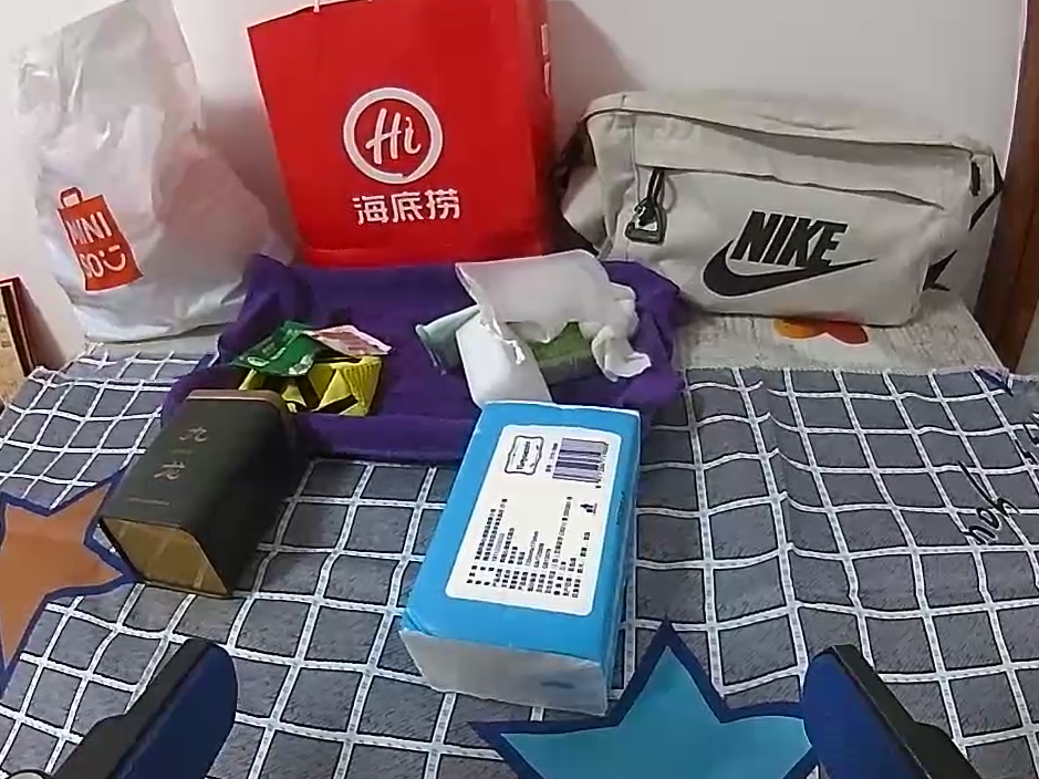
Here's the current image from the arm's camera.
**Taking the dark box at pixel [189, 511] as the fixed target, in which direction, right or left, must the blue tissue box at pixel [516, 601] travel within the frame?**
left

**With fingers that open to 2 inches, is the blue tissue box at pixel [516, 601] too wide for the gripper to close around it?**
yes

